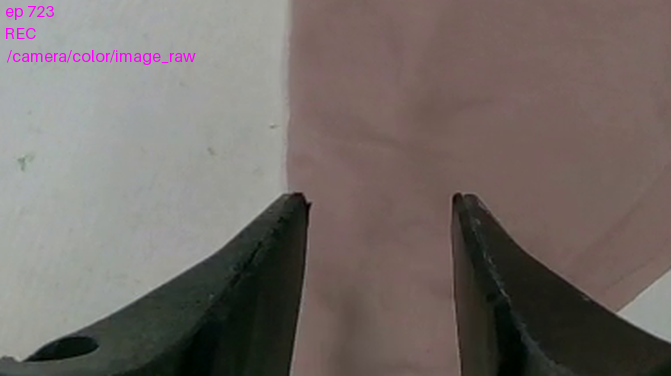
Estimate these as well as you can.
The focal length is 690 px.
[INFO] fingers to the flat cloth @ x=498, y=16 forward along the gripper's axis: 105mm
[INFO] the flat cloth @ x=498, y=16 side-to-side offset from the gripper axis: right 37mm
